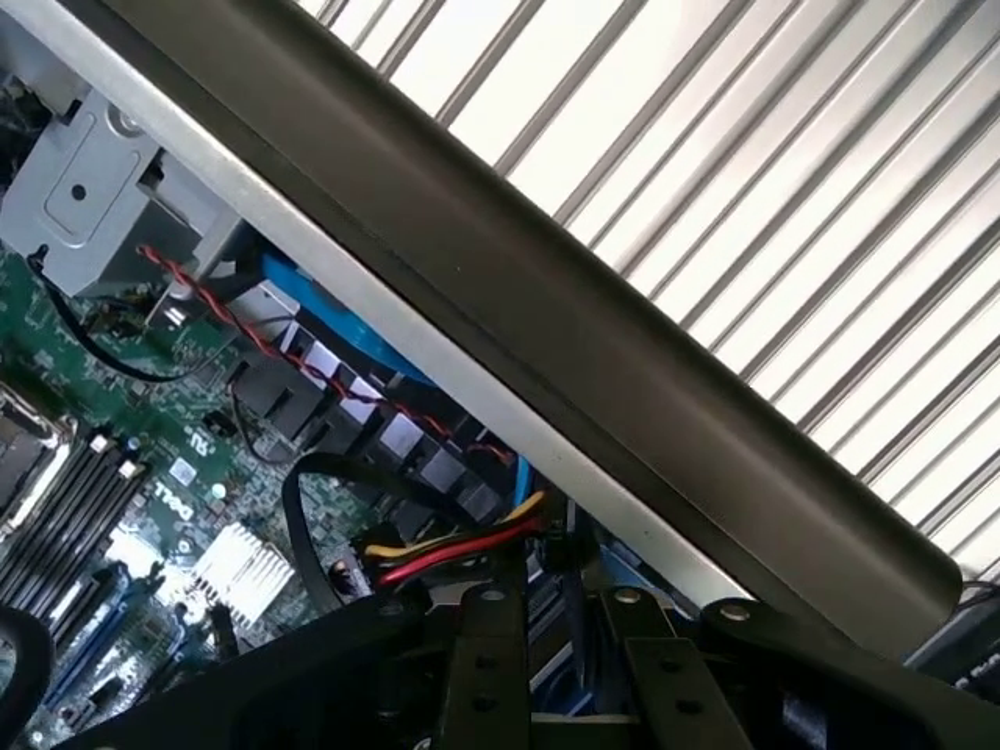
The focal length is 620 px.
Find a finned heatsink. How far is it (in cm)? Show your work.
Pixel: (244, 563)
Endpoints: (207, 548), (274, 599)
Apparent size = sqrt((274 - 207)**2 + (599 - 548)**2) = 84 px
True size ~ 4.6 cm
Depth = focal length * true size / apparent size = 620 * 4.6 / 84 = 34.0 cm
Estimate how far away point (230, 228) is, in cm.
16.3
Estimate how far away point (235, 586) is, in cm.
33.5
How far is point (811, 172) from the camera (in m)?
0.297
